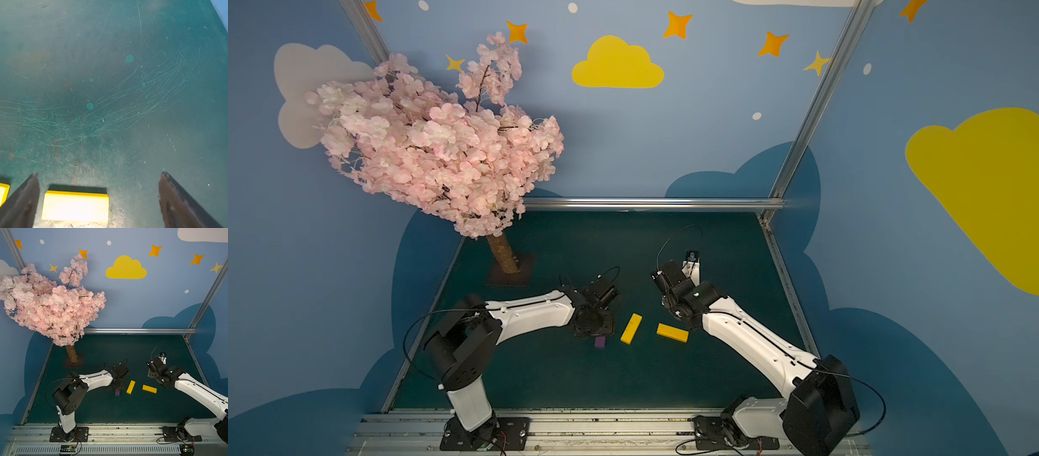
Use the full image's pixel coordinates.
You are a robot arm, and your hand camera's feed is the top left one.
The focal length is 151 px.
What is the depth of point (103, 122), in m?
0.265
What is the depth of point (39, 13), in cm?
31.5
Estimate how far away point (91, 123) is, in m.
0.263
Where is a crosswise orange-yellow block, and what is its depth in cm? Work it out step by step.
Position in the image: (74, 207)
Edge pixels: (43, 204), (108, 208)
Span in the image = √((108 − 43)² + (208 − 204)²) = 65 px
True span ≈ 9.3 cm
Depth = focal length × true span / span in the image = 151 × 9.3 / 65 = 21.6 cm
